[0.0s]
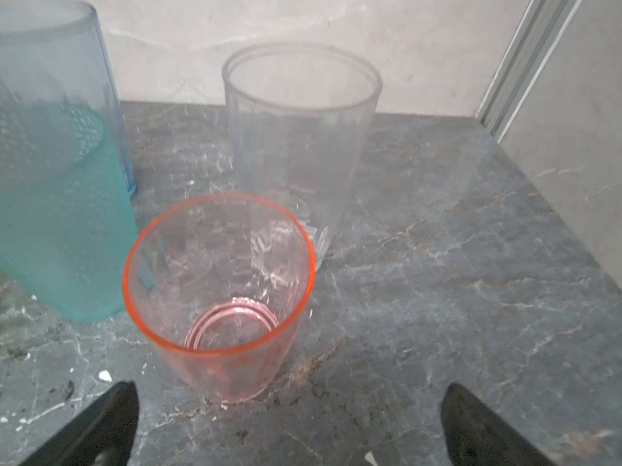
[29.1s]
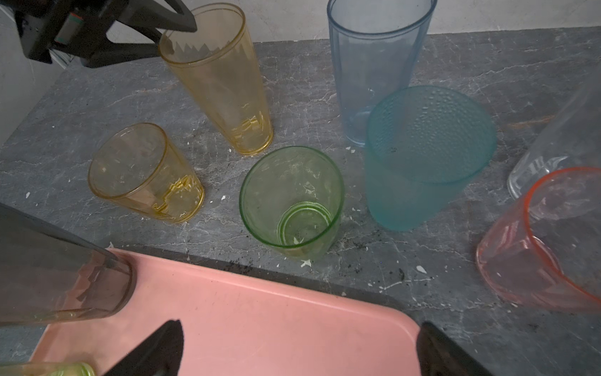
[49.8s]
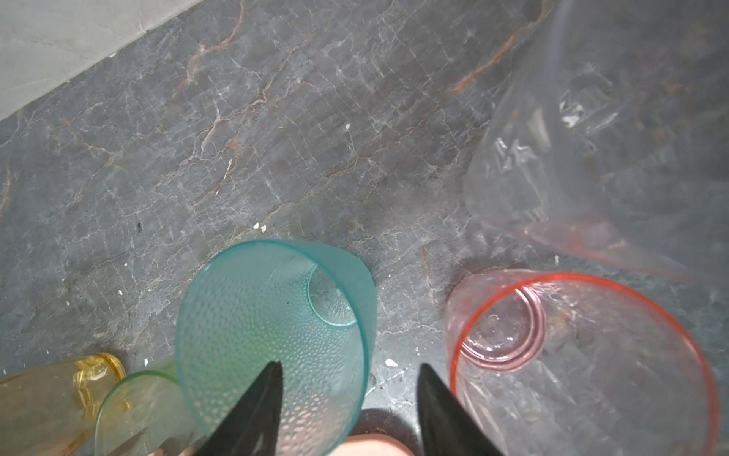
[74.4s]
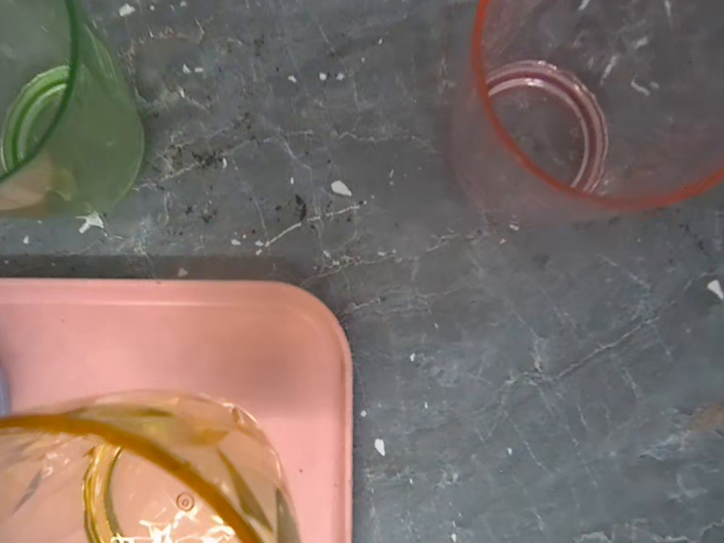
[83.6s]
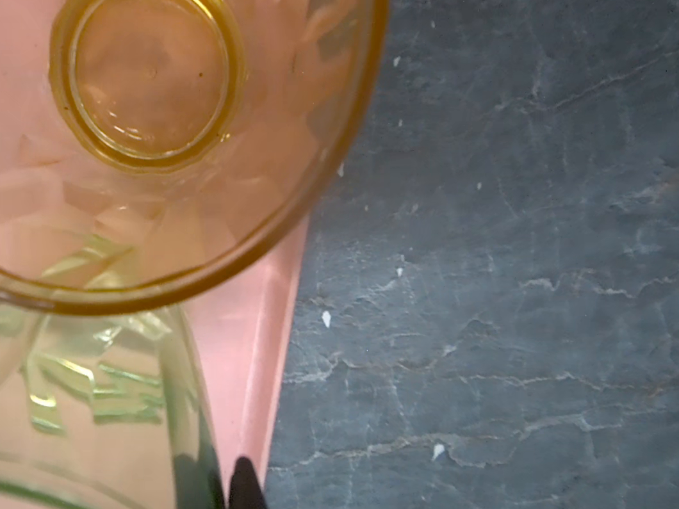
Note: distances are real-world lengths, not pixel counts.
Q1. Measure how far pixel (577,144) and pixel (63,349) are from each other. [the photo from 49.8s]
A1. Approx. 0.501 m.

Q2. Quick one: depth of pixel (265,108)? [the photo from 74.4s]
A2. Approx. 0.254 m.

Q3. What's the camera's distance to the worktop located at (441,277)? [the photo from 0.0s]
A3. Approx. 0.264 m.

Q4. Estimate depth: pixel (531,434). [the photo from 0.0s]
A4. Approx. 0.197 m.

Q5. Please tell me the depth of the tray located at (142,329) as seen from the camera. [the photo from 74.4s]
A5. Approx. 0.239 m.

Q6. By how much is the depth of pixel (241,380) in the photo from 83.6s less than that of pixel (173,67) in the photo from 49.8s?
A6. 0.076 m.

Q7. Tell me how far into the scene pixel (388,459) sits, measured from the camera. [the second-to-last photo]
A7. Approx. 0.243 m.

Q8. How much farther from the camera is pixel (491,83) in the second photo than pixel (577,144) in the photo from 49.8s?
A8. 0.141 m.

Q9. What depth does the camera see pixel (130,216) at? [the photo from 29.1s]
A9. Approx. 0.315 m.

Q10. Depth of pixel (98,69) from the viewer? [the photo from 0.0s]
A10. Approx. 0.203 m.

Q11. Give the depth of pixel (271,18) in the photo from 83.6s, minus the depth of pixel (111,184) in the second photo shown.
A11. -0.109 m.

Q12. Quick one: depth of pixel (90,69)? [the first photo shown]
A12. Approx. 0.198 m.

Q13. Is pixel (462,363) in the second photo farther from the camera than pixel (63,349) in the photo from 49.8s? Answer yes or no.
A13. No.

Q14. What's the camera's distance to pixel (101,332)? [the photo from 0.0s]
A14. Approx. 0.202 m.

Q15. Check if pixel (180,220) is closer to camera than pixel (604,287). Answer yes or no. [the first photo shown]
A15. Yes.

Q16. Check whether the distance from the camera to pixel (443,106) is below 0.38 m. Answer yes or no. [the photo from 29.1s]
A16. Yes.

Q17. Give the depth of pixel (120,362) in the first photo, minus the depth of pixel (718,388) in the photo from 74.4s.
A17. -0.061 m.

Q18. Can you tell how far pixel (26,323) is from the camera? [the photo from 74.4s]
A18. Approx. 0.238 m.

